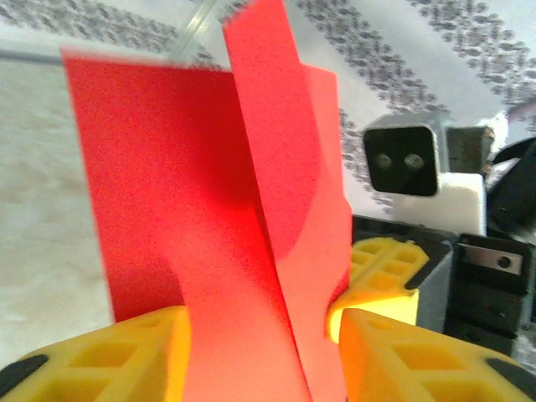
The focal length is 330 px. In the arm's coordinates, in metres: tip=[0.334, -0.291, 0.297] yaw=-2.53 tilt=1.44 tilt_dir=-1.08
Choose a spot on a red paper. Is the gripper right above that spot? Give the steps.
Red paper: at (173, 190)
Spot straight below the gripper: (223, 352)
Offset right in the picture ~ -0.040 m
Offset up in the picture ~ 0.021 m
Picture right, in the arm's axes = (cos(yaw), sin(yaw)) = (cos(-2.53), sin(-2.53)) = (-0.819, -0.574)
Picture up, in the arm's axes = (-sin(yaw), cos(yaw)) = (0.574, -0.819)
Move = offset right * picture right + offset up * picture up = -0.040 * (-0.819, -0.574) + 0.021 * (0.574, -0.819) = (0.045, 0.006) m
Goal = tip + move = (0.334, -0.291) + (0.045, 0.006) = (0.379, -0.285) m
Distance to move = sqrt(0.045**2 + 0.006**2) = 0.045 m
Lined up (within 0.02 m)? 0.045 >= 0.02, so no
